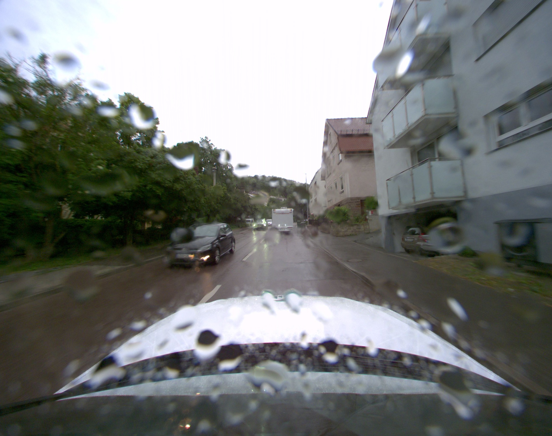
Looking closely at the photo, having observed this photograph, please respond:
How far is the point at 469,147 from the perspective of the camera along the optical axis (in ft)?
21.0

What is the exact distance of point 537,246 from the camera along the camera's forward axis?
13.5ft

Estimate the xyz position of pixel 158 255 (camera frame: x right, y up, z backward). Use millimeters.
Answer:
(-5110, -1612, -8732)

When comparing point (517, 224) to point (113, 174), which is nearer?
point (517, 224)

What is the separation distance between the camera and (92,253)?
10.2 m

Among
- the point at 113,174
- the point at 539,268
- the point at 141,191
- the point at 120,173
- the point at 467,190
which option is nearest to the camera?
the point at 539,268

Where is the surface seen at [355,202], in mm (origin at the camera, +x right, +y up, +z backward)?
(6766, 1249, -18382)

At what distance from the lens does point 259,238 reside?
55.3 ft

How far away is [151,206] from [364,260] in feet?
37.4

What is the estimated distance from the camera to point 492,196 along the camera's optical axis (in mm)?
5763

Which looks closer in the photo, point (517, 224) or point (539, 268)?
point (517, 224)

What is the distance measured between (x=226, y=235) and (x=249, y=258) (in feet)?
4.79

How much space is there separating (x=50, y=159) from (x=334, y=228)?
51.7 feet

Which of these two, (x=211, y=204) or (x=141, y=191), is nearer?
(x=141, y=191)

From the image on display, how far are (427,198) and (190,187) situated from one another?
1034 centimetres

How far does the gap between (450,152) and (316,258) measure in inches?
240

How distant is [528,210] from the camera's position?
4.93 meters

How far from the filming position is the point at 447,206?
778 centimetres

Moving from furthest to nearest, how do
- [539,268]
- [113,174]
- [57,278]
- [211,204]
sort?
[211,204]
[113,174]
[57,278]
[539,268]

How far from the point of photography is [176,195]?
34.4ft

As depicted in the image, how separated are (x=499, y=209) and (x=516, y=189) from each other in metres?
0.64

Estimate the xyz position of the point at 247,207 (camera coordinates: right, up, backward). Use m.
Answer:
(-5.38, 1.59, -33.87)

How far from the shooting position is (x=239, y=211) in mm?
34874
